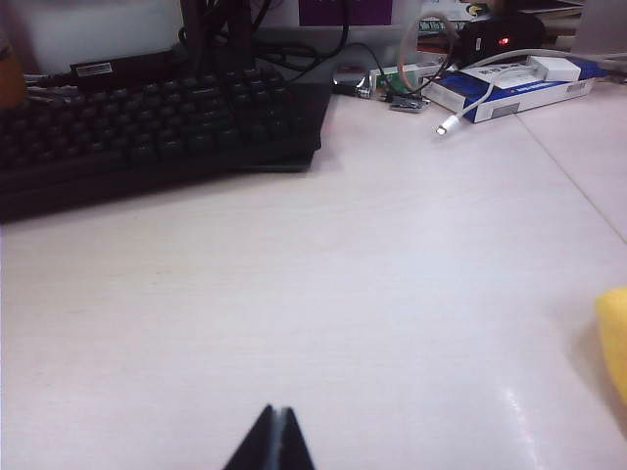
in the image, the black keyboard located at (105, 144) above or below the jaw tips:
above
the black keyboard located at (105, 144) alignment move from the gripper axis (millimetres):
left by 174 and down by 34
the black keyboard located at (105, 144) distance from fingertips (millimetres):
346
